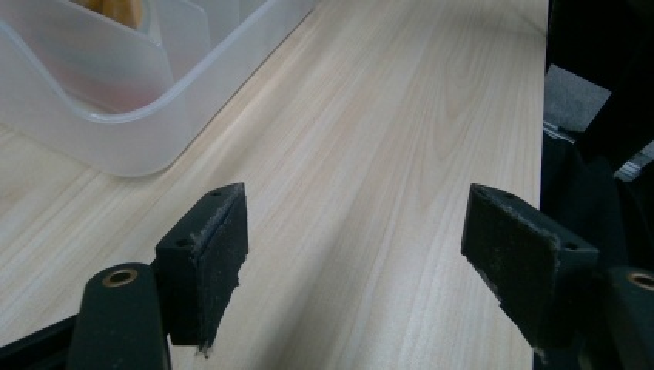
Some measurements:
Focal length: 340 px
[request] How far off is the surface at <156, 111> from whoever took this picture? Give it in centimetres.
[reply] approx. 12.2 centimetres
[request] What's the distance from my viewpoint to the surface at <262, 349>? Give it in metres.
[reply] approx. 0.133 metres
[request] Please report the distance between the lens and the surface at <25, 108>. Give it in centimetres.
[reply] approx. 12.7 centimetres
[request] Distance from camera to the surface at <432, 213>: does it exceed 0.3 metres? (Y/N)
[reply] N
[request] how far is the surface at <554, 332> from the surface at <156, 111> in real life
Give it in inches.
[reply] approx. 5.3 inches
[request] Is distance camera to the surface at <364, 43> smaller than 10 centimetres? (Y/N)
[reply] N
